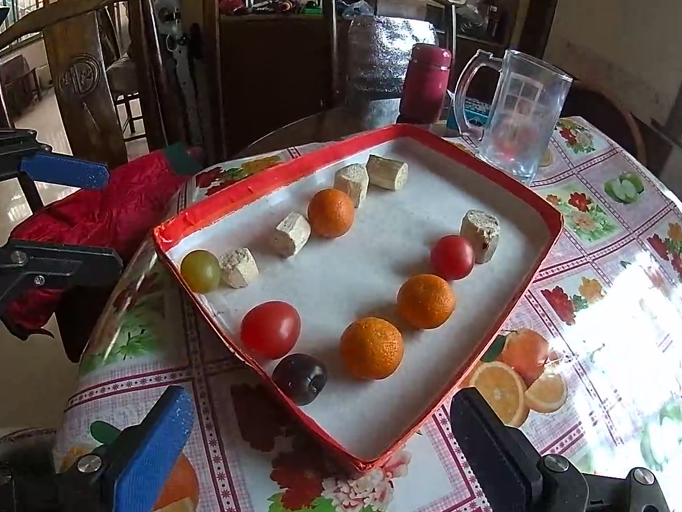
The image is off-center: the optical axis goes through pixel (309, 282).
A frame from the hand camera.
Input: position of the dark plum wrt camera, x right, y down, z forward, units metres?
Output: [-0.010, 0.042, 0.169]
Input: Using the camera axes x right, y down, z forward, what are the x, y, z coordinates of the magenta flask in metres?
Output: [0.166, -0.329, 0.463]
